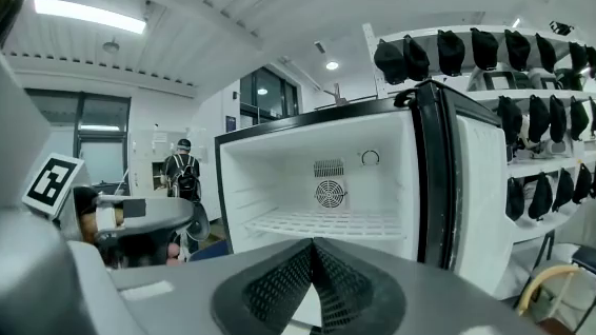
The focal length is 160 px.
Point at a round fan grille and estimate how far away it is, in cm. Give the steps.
Location: (331, 194)
Edge pixels: (315, 194), (344, 194)
Apparent size = 344 - 315 = 29 px
True size ≈ 9.6 cm
Distance from the camera = focal length · true size / apparent size = 160 · 9.6 / 29 = 53.0 cm
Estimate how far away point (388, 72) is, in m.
0.823
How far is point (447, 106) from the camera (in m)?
0.163
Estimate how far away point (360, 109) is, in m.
0.248
